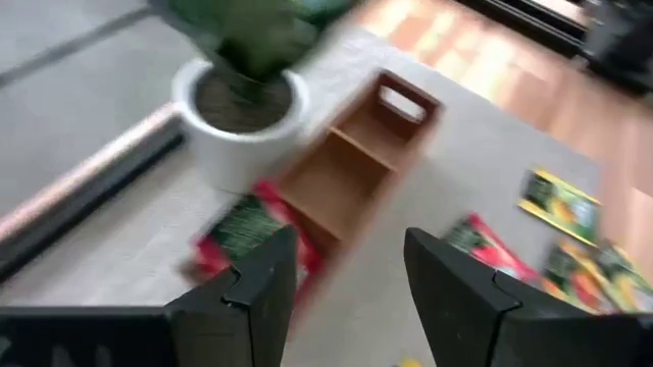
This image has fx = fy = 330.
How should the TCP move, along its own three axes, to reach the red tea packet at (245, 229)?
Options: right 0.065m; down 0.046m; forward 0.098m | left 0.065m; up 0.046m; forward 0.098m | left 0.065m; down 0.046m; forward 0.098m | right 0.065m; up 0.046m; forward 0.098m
left 0.065m; down 0.046m; forward 0.098m
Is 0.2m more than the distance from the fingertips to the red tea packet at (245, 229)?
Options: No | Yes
Yes
